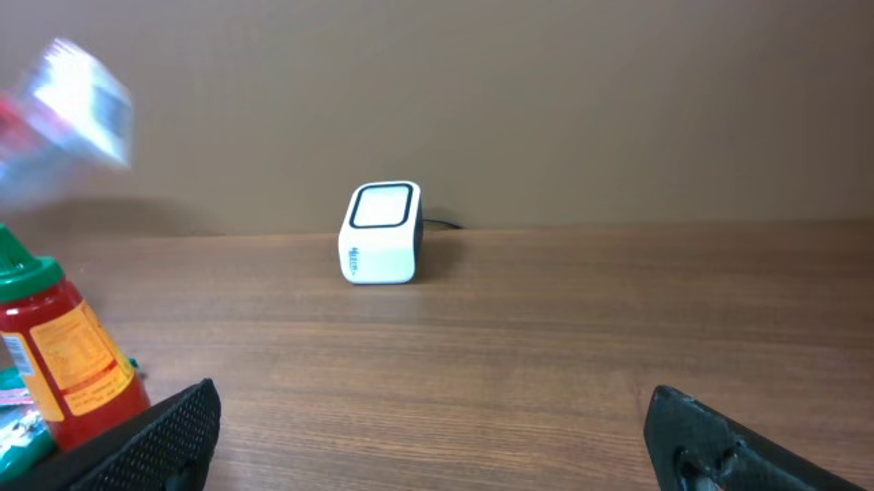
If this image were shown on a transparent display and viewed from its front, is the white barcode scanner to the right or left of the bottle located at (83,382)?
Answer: right
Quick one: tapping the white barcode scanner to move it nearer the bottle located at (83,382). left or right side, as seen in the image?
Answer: right
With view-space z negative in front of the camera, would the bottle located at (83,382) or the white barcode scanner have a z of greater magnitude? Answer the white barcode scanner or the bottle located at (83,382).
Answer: the white barcode scanner
